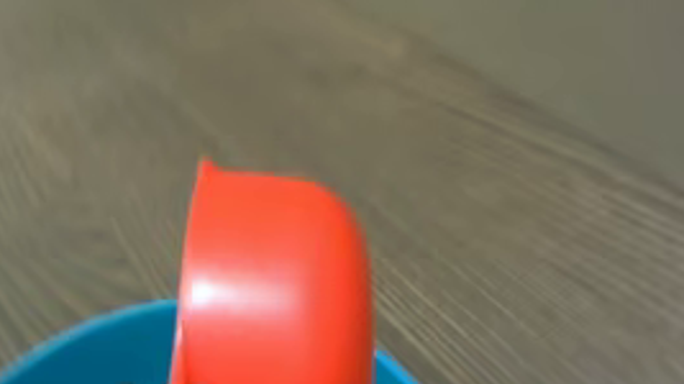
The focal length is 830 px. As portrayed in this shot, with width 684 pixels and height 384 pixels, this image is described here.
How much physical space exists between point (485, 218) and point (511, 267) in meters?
0.04

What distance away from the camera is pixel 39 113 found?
58.6cm

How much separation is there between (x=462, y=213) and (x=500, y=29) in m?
0.12

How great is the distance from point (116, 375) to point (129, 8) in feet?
1.58

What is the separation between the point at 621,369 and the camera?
0.37 metres

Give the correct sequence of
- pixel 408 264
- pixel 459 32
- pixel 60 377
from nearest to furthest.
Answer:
pixel 60 377
pixel 408 264
pixel 459 32

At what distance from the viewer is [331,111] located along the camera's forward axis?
54.3cm

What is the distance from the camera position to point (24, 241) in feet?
1.56

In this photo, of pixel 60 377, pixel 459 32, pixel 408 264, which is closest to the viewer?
pixel 60 377

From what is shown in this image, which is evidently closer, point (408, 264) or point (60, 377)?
point (60, 377)

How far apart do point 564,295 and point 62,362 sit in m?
0.23

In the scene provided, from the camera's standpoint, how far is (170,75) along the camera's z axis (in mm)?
605

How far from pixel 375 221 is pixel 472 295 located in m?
0.07

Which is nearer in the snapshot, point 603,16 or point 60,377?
point 60,377

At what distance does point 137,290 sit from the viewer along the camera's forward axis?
437mm

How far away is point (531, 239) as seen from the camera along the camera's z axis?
436 millimetres

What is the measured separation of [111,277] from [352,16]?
0.29 metres

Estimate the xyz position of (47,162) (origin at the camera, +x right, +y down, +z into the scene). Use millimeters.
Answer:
(-197, -19, 536)

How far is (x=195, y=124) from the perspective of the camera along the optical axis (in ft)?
1.80

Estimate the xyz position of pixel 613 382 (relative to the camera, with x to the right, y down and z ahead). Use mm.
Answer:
(107, 77, 368)

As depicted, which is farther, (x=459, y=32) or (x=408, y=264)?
(x=459, y=32)

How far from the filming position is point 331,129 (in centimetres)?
52.8

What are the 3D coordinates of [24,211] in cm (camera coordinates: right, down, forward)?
(-19.9, 1.3, 49.9)
